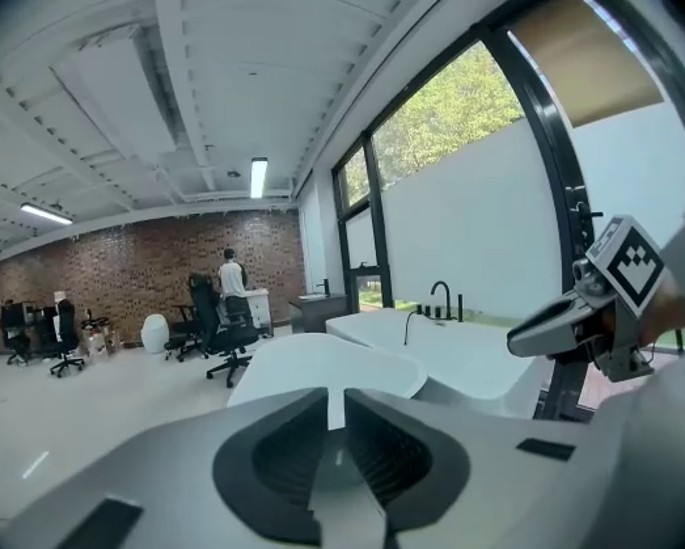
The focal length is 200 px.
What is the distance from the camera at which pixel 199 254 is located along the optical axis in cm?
392.9

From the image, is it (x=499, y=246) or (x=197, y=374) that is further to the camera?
(x=197, y=374)

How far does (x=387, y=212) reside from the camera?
94.97 inches

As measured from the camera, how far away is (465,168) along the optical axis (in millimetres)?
1403

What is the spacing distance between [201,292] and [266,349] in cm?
129.5

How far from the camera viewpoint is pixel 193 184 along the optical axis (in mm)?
3379

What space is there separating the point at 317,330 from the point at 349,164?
271.5 cm

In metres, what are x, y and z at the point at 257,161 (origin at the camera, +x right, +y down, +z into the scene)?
(-1.216, -1.647, 2.536)

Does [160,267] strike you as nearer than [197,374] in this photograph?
No

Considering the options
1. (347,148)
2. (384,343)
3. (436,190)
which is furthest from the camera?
(347,148)

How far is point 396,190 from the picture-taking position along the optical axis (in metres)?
2.21

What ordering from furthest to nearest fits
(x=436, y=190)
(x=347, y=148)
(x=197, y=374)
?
(x=347, y=148) > (x=197, y=374) > (x=436, y=190)

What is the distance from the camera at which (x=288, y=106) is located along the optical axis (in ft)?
7.09

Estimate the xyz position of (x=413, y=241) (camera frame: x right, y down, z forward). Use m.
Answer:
(0.760, -0.356, 2.070)

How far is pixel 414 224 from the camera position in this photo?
202.3cm

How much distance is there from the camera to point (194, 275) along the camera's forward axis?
198.3 centimetres

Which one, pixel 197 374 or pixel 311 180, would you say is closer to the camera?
pixel 197 374

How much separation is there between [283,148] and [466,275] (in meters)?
3.41

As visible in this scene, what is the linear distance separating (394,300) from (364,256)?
2.801ft

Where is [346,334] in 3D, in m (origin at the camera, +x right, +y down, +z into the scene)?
(0.032, 0.460, 1.472)

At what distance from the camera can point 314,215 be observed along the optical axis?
12.014 ft

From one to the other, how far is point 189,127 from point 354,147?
2.32 meters

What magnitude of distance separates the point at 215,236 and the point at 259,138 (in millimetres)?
2525
